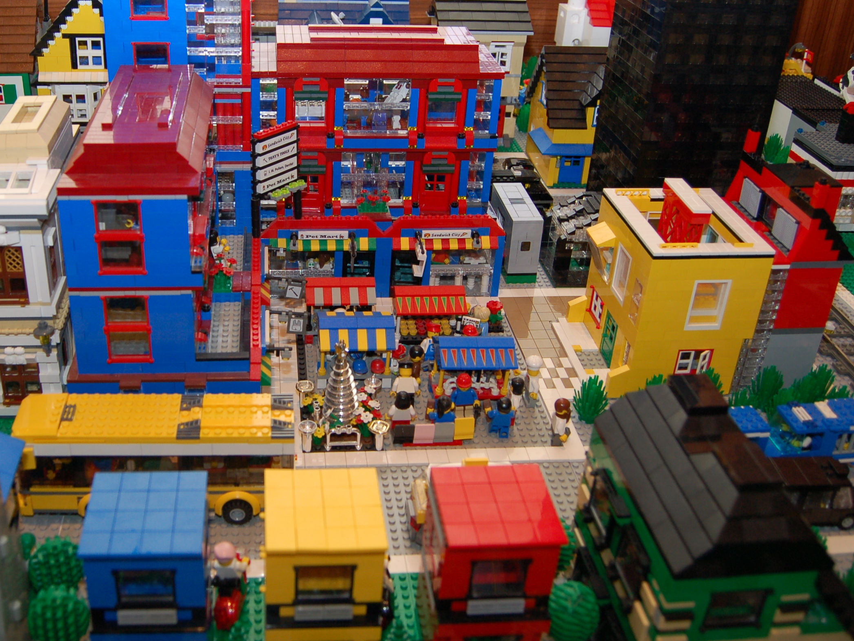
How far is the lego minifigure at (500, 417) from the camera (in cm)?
74.0
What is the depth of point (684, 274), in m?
0.75
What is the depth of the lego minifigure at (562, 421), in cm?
73.1
